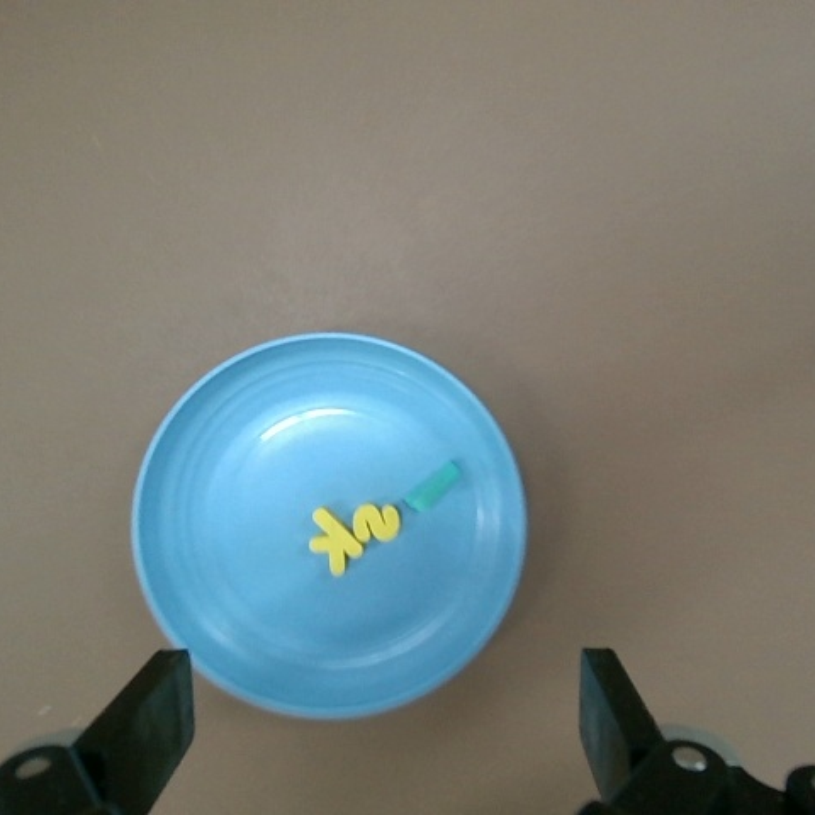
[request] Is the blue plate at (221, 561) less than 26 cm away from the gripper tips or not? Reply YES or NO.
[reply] YES
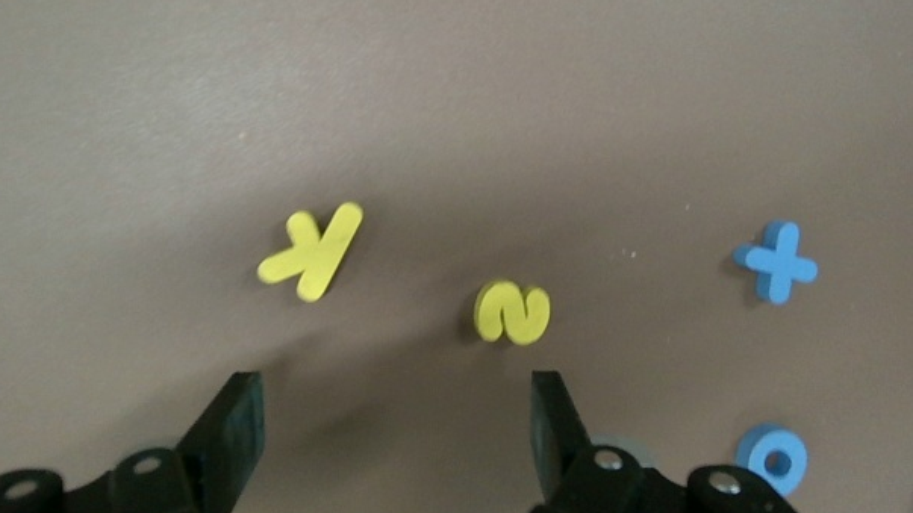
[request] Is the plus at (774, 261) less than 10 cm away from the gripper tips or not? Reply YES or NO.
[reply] NO
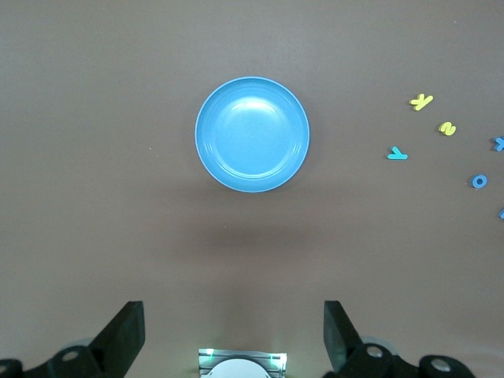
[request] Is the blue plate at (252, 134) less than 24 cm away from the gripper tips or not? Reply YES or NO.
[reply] NO
